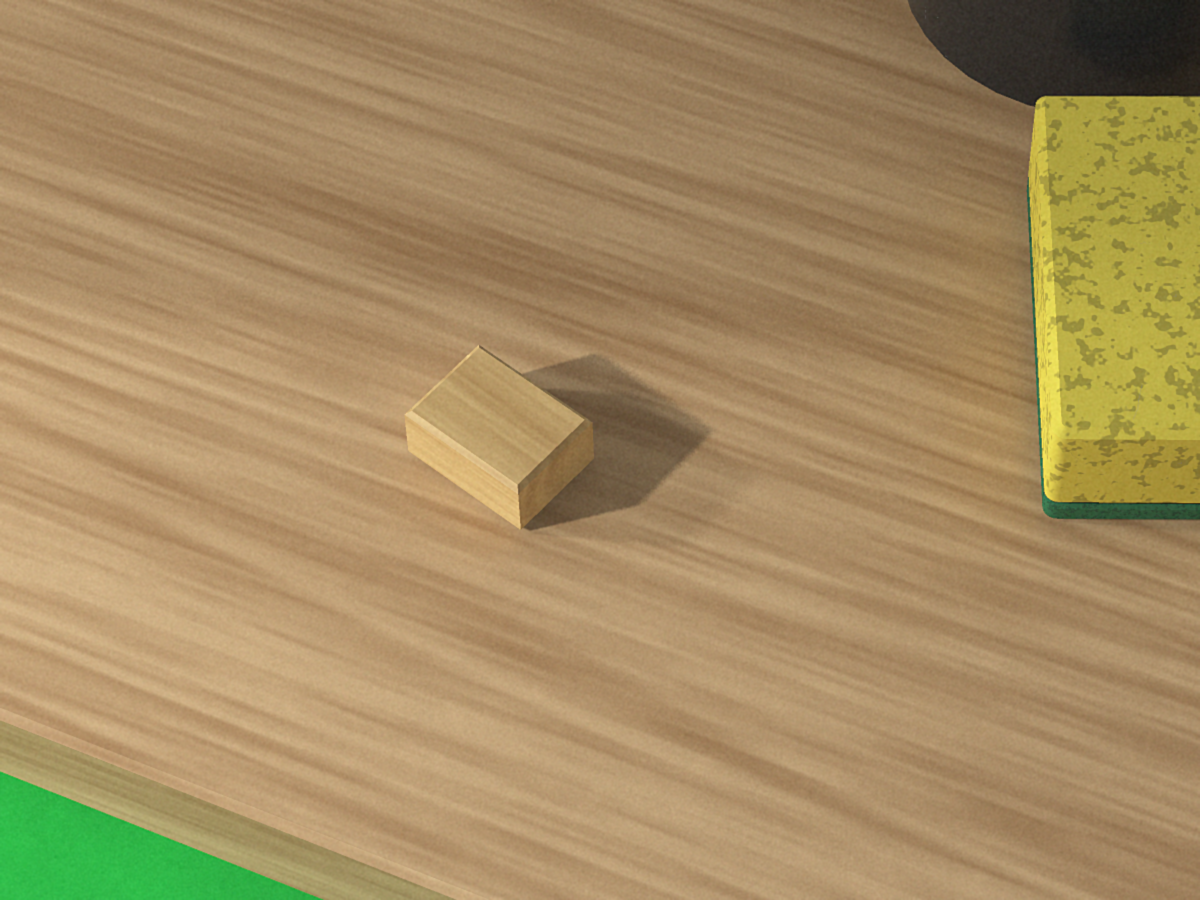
Depth estimate for the block at (499,436), please. Report lengths in mm.
926 mm
depth of the point at (570,218)
Report lengths in mm.
985 mm
Depth reading at the point at (621,2)? Report lengths in mm.
1025 mm
please estimate depth for the point at (839,74)
Report lengths in mm.
1009 mm
What is the distance between the camera and the point at (1197,505)? Report lengths in mm.
924 mm
Distance of the point at (411,423) from camera < 2100 mm?
yes
Depth estimate for the point at (527,357), please. Report lengths in mm.
960 mm
the camera and the point at (1195,342) more than 2000 mm apart?
no
